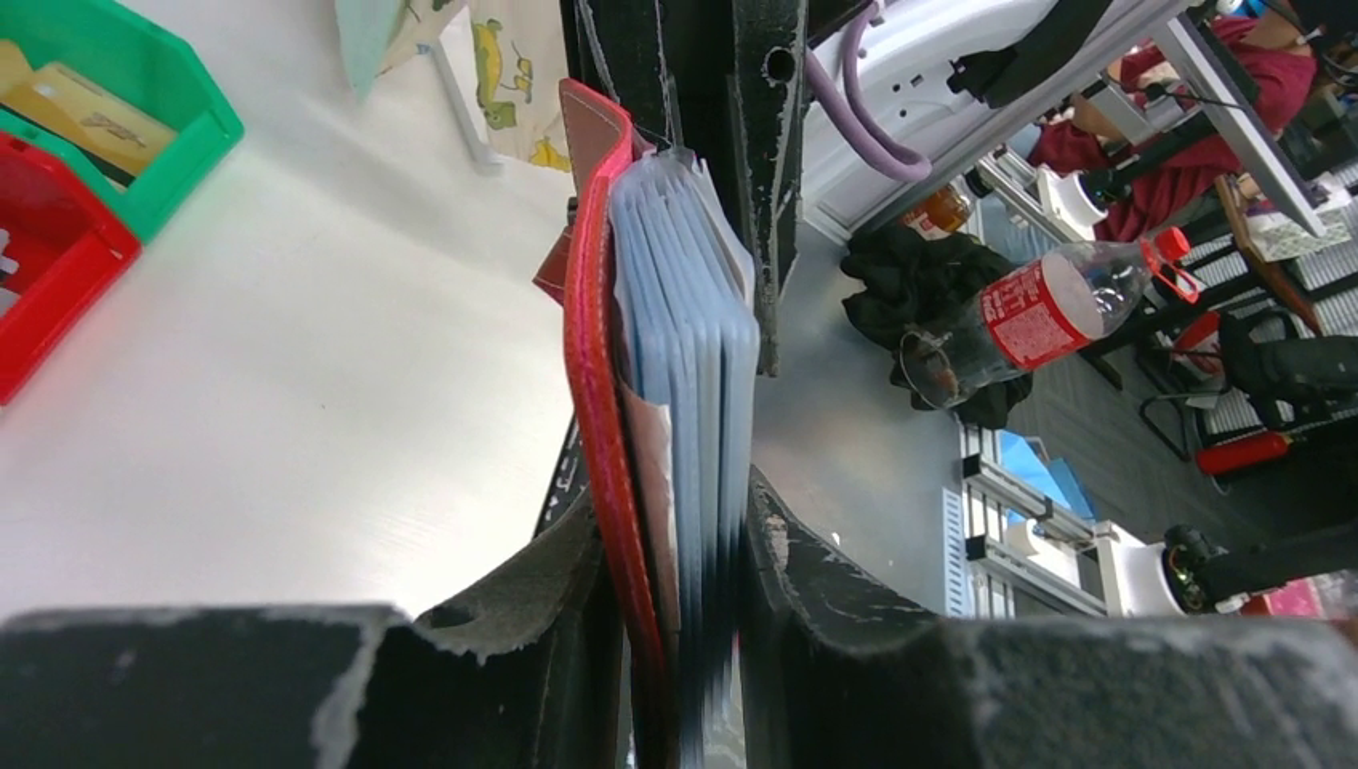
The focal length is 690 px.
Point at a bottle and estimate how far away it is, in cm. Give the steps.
Position in the image: (1067, 297)
Edge pixels: (1027, 264), (1066, 354)
Size in the image = √((1066 − 1027)² + (354 − 264)²) = 98 px
True size ≈ 10.2 cm
Depth = focal length × true size ÷ size in the image = 690 × 10.2 ÷ 98 = 71.8 cm
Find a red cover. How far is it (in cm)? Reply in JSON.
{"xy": [610, 473], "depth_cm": 8.7}
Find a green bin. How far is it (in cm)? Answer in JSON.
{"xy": [106, 60], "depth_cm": 45.0}
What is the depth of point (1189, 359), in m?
3.970
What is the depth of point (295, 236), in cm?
50.9
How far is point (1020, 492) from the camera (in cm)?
90.4
